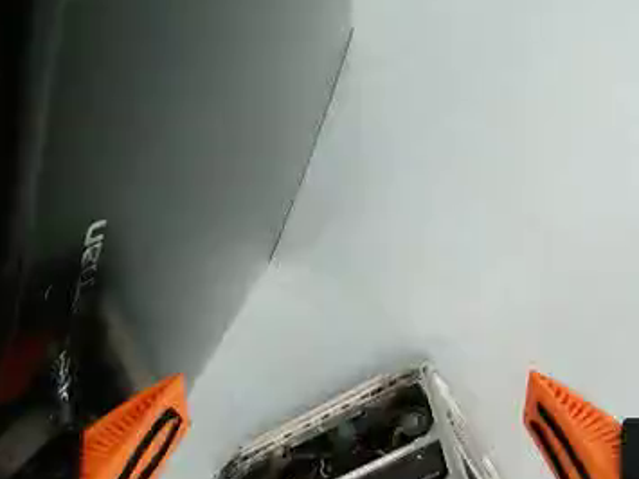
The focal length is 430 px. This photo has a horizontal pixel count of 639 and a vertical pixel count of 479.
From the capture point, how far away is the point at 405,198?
2.818ft

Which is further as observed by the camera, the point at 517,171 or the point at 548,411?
the point at 517,171

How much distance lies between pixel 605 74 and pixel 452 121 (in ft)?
0.94

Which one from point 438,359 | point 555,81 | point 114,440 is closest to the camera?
point 114,440

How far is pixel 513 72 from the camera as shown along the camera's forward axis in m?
0.79

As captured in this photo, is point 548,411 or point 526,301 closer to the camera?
point 548,411

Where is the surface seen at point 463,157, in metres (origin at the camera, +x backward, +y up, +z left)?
(-0.833, 0.156, -0.279)

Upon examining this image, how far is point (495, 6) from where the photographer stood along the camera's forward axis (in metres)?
0.77

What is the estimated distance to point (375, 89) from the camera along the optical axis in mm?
818

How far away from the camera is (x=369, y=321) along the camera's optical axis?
0.92 meters

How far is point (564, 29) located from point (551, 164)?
9.12 inches

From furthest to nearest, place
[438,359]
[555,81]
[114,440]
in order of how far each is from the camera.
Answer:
[438,359] → [555,81] → [114,440]

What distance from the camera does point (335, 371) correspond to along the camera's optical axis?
3.141ft

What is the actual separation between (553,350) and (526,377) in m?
0.09

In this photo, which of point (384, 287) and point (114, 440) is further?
point (384, 287)

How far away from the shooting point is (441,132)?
82.5cm

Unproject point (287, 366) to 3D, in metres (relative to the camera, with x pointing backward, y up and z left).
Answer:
(-0.962, -0.291, 0.073)

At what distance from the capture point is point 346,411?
0.91 metres

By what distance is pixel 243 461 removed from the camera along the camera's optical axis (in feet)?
3.15

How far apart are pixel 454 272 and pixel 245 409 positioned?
1.897 ft

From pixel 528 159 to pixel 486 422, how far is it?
60.8 centimetres

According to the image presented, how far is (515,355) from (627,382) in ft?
0.92

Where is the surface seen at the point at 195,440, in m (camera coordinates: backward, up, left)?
(-1.022, -0.490, 0.302)
